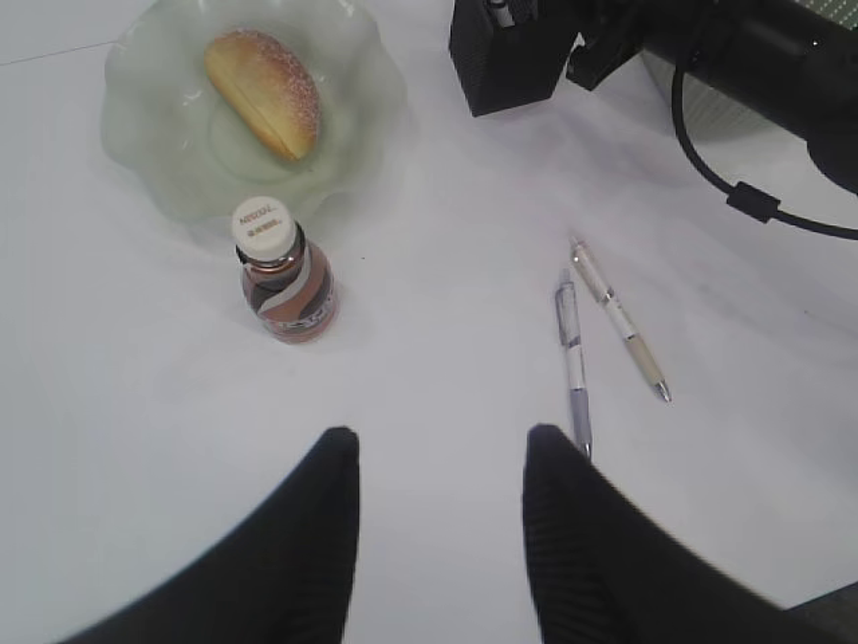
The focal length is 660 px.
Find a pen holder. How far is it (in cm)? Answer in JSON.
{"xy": [511, 66], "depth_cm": 49.9}
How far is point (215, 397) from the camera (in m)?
0.477
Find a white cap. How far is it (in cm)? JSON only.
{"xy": [263, 224], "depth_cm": 34.3}
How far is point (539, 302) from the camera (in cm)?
51.5
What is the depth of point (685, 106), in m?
0.536
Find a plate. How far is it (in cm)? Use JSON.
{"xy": [168, 126], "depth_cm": 51.5}
